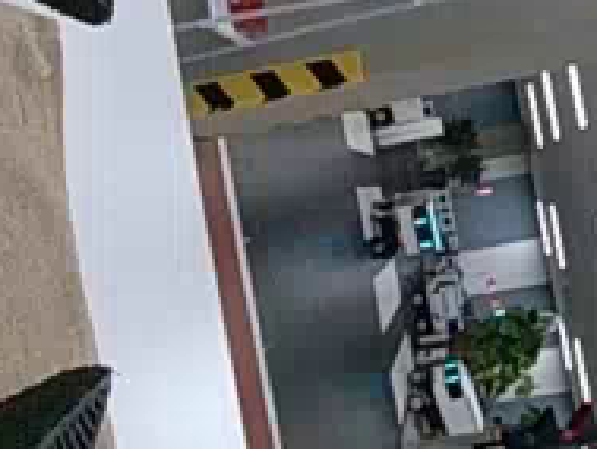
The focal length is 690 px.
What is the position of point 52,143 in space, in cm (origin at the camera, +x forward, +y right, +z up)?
(43.6, -14.8, 5.0)

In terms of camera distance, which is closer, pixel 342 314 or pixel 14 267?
pixel 14 267

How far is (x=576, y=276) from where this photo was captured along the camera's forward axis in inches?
266.21

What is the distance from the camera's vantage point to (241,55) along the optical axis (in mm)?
2211

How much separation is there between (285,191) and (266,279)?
0.78 meters

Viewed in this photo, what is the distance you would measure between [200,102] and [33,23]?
1.91m

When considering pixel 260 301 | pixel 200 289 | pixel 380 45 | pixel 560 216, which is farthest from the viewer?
pixel 560 216

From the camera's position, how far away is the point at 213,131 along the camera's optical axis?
2819 millimetres

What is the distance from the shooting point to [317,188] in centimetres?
506.1

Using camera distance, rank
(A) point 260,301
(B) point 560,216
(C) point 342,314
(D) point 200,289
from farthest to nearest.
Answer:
(B) point 560,216 > (C) point 342,314 > (A) point 260,301 > (D) point 200,289

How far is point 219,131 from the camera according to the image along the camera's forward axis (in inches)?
112.34

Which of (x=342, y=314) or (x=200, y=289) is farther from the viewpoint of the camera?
(x=342, y=314)

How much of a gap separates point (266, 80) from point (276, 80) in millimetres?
31

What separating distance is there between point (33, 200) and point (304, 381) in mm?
3516

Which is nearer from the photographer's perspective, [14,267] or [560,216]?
[14,267]

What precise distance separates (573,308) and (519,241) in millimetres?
881

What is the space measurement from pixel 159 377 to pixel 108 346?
7.1 centimetres

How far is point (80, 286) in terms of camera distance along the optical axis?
1.454ft

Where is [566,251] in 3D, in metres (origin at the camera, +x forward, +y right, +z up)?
(6.757, 2.762, -0.279)

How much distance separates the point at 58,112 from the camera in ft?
1.44

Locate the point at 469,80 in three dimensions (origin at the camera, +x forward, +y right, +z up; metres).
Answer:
(2.655, 0.686, 0.575)

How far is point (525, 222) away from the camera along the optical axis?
23.217 ft

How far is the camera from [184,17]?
88.36 inches
